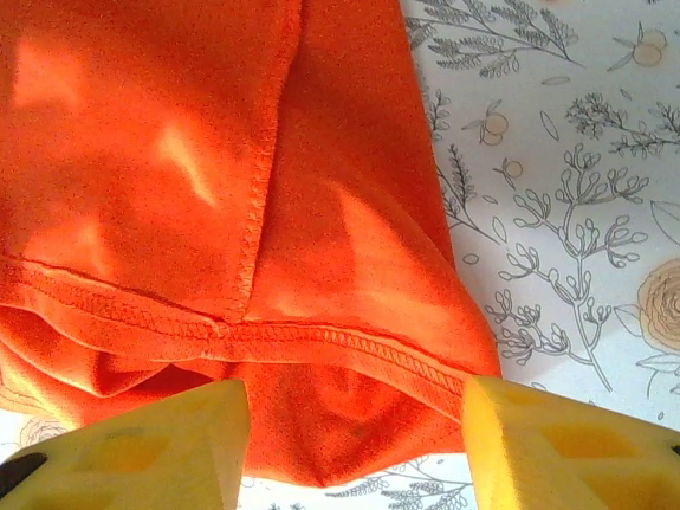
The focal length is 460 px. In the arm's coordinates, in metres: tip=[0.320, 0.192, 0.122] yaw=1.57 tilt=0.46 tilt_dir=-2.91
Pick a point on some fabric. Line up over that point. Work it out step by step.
Fabric: at (213, 66)
Where the gripper would land: (377, 323)
Error right in the picture ~ -0.062 m
Error up in the picture ~ 0.099 m
Picture right, in the arm's axes = (cos(yaw), sin(yaw)) = (cos(1.57), sin(1.57)) = (0.001, 1.000)
Picture up, in the arm's axes = (-sin(yaw), cos(yaw)) = (-1.000, 0.001)
Move = error right * picture right + error up * picture up = -0.062 * (0.001, 1.000) + 0.099 * (-1.000, 0.001) = (-0.099, -0.062) m
New position = tip + move = (0.320, 0.192) + (-0.099, -0.062) = (0.221, 0.130) m
Length of the move = sqrt((-0.099)**2 + (-0.062)**2) = 0.117 m
Lined up already (within 0.02 m)? 0.117 >= 0.02, so no
